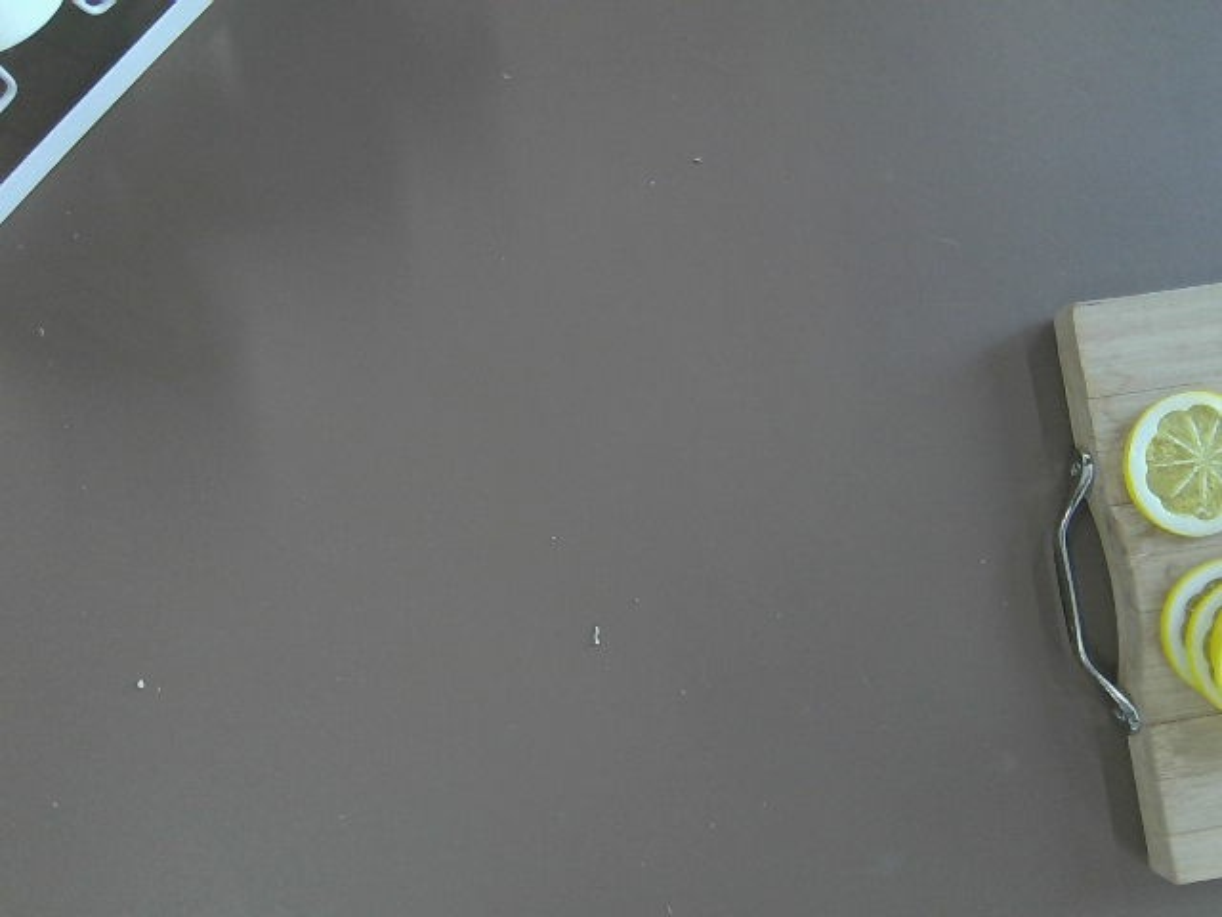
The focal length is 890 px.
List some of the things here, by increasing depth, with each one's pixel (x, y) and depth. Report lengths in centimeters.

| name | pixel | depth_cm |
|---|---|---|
| yellow lemon slice | [1186, 595] | 35.4 |
| yellow lemon slice | [1173, 453] | 35.8 |
| wooden cutting board | [1117, 356] | 36.5 |

